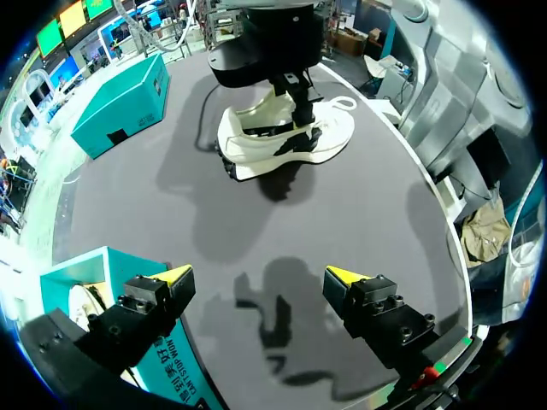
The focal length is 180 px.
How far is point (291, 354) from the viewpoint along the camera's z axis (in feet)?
0.674

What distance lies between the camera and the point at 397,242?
0.274m

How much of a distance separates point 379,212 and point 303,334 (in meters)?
0.255

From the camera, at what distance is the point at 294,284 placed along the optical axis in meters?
0.255

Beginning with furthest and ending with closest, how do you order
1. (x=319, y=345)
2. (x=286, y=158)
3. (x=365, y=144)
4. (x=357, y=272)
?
(x=365, y=144), (x=286, y=158), (x=357, y=272), (x=319, y=345)

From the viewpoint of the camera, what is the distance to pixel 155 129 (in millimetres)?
402

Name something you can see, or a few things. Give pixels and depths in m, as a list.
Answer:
- shoe (285, 140): 0.273 m

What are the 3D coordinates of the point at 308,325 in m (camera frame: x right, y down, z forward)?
(0.061, 0.185, 0.226)

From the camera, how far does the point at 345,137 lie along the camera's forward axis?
1.062 ft

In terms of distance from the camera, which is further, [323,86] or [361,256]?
[323,86]

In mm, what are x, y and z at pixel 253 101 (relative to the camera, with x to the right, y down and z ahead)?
(-39, -278, 430)

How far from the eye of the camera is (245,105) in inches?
16.64

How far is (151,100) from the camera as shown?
34.7 cm

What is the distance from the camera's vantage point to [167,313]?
6.3cm

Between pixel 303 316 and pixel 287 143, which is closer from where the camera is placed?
pixel 303 316

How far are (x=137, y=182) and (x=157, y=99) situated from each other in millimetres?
265

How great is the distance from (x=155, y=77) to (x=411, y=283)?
2.744 feet

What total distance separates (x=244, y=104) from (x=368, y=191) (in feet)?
1.218
